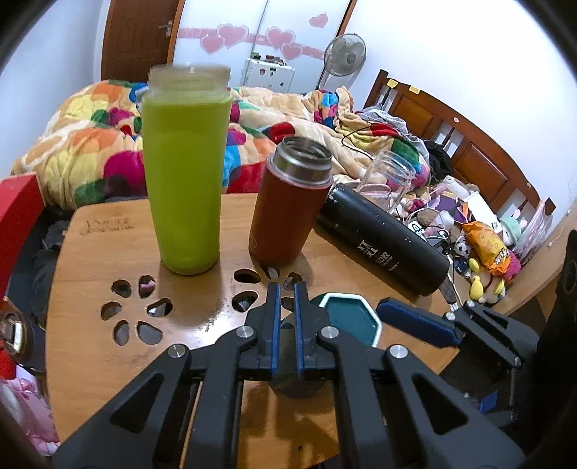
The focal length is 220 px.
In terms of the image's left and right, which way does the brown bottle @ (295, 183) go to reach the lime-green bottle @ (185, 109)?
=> left
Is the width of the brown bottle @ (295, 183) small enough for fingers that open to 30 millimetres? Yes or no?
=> No.
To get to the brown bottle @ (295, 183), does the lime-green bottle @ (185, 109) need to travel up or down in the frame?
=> down
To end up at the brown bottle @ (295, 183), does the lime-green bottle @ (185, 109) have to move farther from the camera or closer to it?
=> farther
